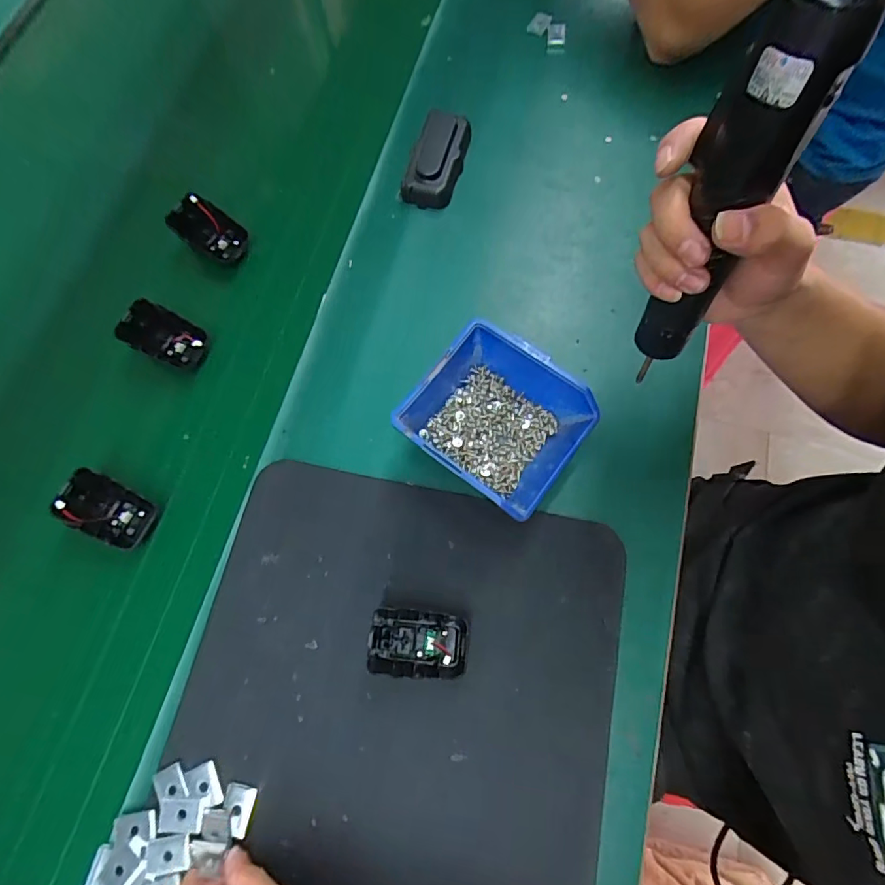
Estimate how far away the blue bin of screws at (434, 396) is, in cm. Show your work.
Endpoints: (433, 368), (565, 467)
Real size ≈ 12.9 cm
Size in pixels = √((565 - 433)² + (467 - 368)²) = 165 px
Focal length ≈ 510 px
Distance = focal length × real size / size in pixels = 510 × 12.9 / 165 = 39.9 cm
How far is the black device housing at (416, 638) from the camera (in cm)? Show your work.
Endpoints: (367, 642), (466, 642)
Real size ≈ 7.0 cm
Size in pixels = 466 - 367 = 99 px
Distance = focal length × real size / size in pixels = 510 × 7.0 / 99 = 36.1 cm
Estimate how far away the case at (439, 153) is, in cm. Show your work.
Endpoints: (453, 114), (420, 208)
Real size ≈ 9.9 cm
Size in pixels = √((453 - 420)² + (208 - 114)²) = 100 px
Distance = focal length × real size / size in pixels = 510 × 9.9 / 100 = 50.5 cm
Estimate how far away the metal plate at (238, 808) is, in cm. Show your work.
Endpoints: (247, 784), (233, 839)
Real size ≈ 3.8 cm
Size in pixels = √((247 - 233)² + (839 - 784)²) = 57 px
Distance = focal length × real size / size in pixels = 510 × 3.8 / 57 = 34.0 cm
